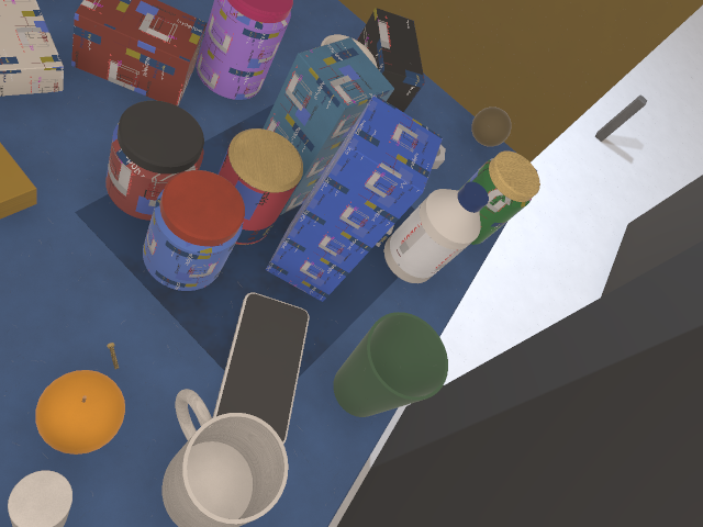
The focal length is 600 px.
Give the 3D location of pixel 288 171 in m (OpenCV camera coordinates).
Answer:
(-0.060, -0.087, 0.571)

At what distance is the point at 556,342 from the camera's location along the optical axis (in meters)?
1.06

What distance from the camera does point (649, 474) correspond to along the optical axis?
62.0 centimetres

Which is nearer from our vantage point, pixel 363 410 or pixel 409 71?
pixel 363 410

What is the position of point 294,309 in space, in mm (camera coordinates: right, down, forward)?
(-59, 47, 623)

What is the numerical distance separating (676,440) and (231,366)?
18.22 inches

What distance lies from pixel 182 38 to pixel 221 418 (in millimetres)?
414

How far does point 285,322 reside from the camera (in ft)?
2.00

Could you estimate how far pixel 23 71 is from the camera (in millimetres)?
591

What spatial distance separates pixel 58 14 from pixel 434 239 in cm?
49.6

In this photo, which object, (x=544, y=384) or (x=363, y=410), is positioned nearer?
(x=363, y=410)

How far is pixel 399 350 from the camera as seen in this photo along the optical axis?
59.8 centimetres

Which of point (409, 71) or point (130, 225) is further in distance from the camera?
point (409, 71)

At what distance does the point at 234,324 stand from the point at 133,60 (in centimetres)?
30.4

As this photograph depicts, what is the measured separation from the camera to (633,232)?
2.28 m

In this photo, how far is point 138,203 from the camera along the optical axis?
57.8 cm

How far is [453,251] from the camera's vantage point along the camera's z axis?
0.66 m
